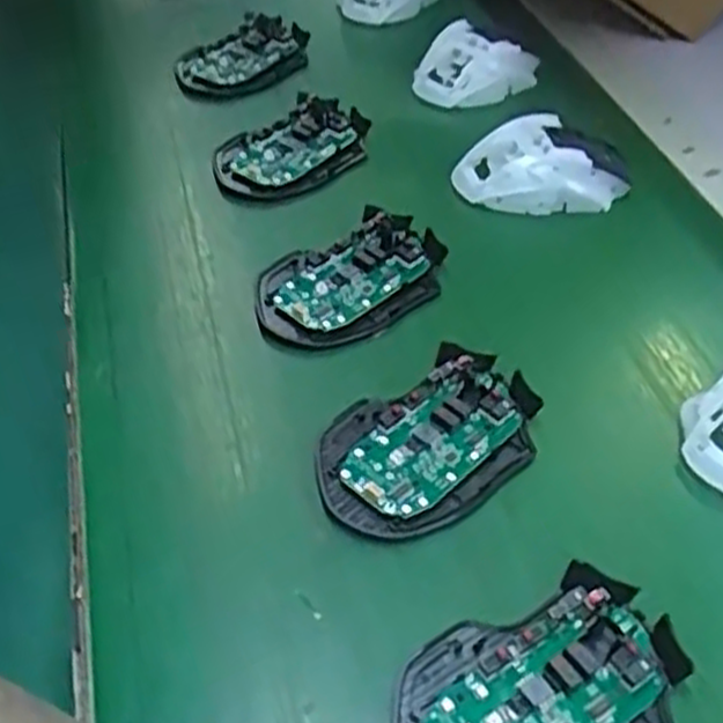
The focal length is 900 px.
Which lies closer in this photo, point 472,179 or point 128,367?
point 128,367

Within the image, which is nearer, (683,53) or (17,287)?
(17,287)

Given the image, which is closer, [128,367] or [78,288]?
[128,367]

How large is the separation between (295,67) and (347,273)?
10.60 inches

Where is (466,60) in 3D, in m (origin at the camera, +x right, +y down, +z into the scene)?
(0.078, -0.222, 0.660)

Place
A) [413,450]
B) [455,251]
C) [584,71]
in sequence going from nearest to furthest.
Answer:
[413,450] → [455,251] → [584,71]

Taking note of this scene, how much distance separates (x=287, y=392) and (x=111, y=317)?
13.9cm

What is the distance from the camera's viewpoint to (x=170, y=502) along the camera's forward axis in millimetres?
387

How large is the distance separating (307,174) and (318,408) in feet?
0.664

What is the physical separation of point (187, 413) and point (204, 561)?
0.290ft

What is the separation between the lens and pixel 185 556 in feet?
1.206

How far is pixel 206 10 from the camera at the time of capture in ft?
2.796

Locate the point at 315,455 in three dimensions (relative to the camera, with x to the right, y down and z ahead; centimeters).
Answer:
(-2.1, 4.2, 40.8)

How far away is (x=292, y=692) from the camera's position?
330mm

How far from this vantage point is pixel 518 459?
416 millimetres

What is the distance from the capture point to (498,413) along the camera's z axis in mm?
425

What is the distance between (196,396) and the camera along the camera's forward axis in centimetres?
44.1

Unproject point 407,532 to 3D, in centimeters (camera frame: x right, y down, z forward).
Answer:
(2.0, 7.3, 38.3)

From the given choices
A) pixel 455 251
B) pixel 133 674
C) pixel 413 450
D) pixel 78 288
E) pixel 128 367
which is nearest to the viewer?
pixel 133 674

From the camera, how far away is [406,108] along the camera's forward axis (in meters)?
0.654

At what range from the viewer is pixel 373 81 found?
26.90 inches

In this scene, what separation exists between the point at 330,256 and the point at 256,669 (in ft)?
0.781

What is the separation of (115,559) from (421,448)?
0.140 m
